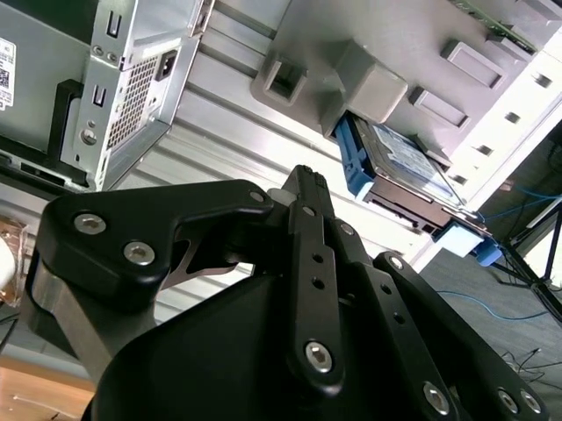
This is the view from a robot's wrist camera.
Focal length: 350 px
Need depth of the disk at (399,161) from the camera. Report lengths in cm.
about 26.4 centimetres

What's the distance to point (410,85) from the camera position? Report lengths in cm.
about 33.1 centimetres

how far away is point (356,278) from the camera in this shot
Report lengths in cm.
about 10.0 centimetres

